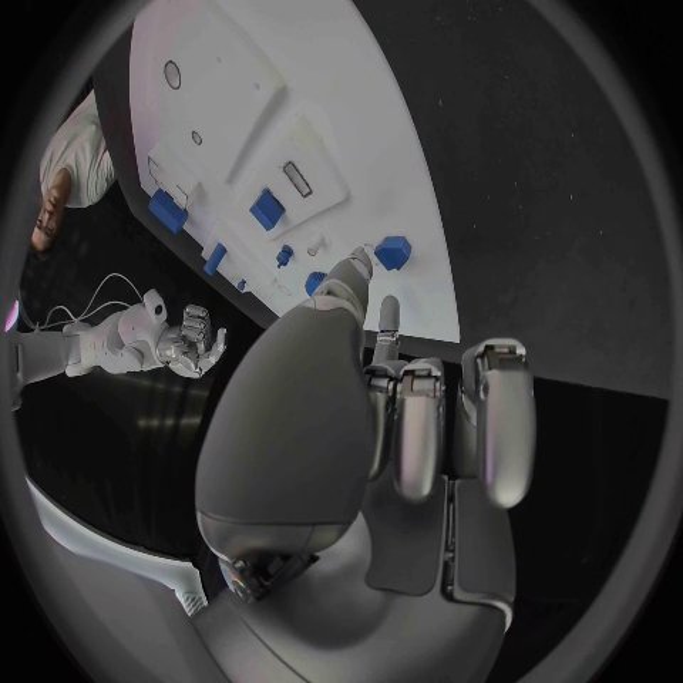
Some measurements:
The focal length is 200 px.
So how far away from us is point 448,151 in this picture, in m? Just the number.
0.069
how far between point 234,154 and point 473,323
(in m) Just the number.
0.232
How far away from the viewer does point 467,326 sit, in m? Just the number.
0.168
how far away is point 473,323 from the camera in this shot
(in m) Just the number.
0.161
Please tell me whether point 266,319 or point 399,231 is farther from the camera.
point 266,319
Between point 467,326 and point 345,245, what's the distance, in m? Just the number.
0.133
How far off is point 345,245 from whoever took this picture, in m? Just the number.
0.152
